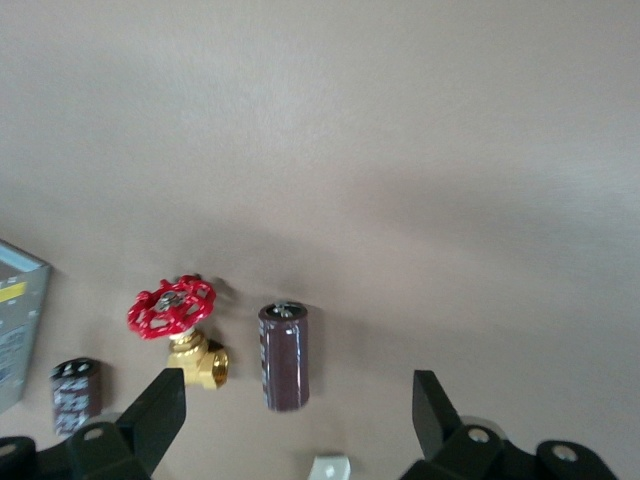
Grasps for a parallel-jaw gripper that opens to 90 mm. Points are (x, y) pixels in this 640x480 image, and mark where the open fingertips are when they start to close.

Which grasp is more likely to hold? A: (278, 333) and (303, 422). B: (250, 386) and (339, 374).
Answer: B

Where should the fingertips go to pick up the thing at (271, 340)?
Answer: [[255, 348], [327, 352]]

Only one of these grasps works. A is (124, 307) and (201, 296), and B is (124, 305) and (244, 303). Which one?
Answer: B

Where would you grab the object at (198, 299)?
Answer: [[133, 271], [228, 329]]

